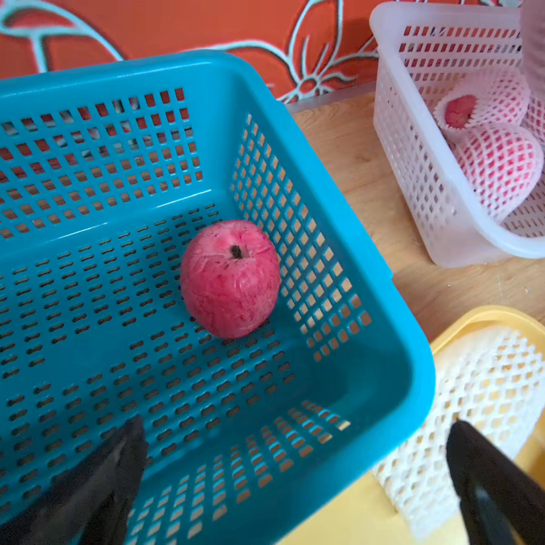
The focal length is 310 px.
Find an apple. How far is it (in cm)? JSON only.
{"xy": [229, 271], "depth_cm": 18.6}
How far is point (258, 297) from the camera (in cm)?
19.6
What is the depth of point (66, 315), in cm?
22.7
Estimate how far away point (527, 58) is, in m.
0.195
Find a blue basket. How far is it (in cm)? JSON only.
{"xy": [38, 190], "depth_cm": 22.3}
